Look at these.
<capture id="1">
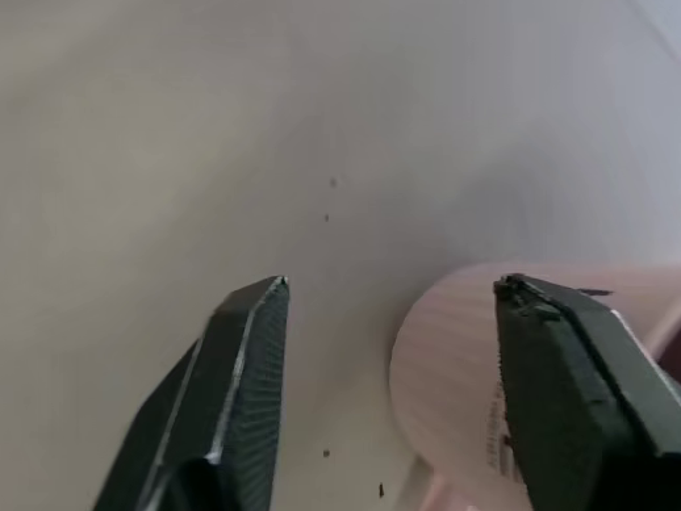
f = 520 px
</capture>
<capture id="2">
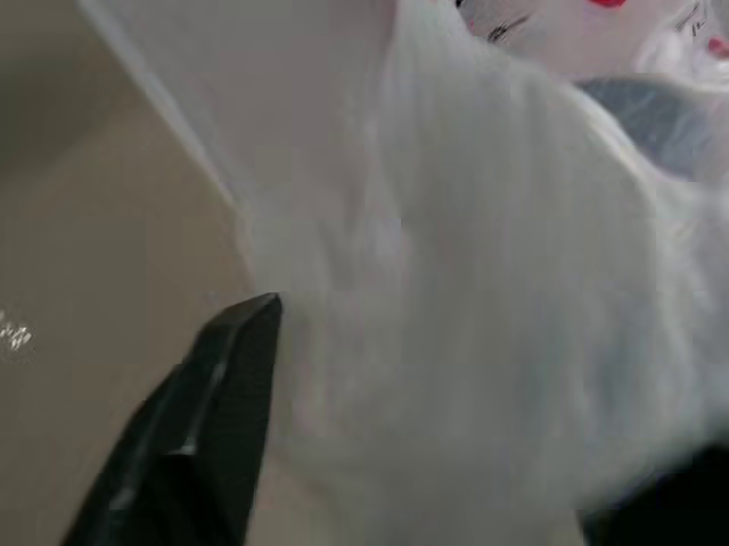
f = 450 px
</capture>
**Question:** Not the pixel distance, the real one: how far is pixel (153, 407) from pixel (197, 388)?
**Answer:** 0.3 in

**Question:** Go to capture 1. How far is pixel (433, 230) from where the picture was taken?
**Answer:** 7.3 in

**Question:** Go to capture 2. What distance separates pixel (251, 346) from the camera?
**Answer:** 3.2 in

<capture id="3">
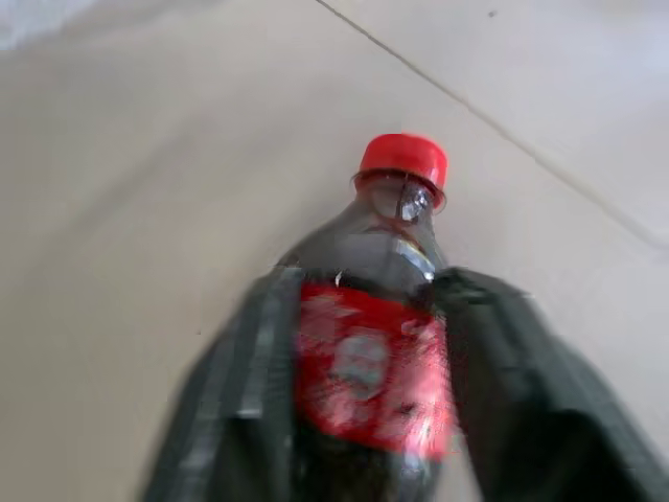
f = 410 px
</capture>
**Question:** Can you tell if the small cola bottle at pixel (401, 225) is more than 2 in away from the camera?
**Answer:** yes

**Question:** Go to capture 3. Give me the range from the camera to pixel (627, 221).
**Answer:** 6.7 in

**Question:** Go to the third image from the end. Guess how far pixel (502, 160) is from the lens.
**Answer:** 7.9 in

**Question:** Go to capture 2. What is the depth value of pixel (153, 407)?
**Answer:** 2.6 in

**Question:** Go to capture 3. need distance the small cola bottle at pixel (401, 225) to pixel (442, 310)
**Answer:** 1.1 in

